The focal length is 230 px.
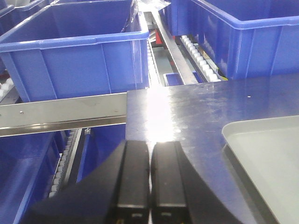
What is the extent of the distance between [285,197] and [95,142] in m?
0.99

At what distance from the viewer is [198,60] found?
0.80m

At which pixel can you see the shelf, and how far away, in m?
(61, 112), 0.609 m

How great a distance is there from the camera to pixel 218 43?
641 mm

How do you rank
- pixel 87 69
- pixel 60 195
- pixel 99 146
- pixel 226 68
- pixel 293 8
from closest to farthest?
pixel 60 195 → pixel 87 69 → pixel 226 68 → pixel 293 8 → pixel 99 146

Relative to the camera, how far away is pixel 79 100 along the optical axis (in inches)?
23.26

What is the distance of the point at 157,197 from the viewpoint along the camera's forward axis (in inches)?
3.08

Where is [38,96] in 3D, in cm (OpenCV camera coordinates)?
(-26.4, -1.3, 58.4)

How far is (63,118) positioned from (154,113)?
0.29 metres

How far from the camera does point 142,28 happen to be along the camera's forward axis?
517mm

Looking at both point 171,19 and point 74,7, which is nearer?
point 74,7

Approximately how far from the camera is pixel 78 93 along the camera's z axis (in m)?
0.59

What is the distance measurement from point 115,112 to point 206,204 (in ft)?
1.83

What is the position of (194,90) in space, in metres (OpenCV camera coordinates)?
(0.118, -0.026, 0.542)

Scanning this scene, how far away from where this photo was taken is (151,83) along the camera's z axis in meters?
0.60

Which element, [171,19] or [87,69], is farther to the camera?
[171,19]

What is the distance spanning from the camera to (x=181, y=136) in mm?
379

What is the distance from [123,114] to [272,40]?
40.9cm
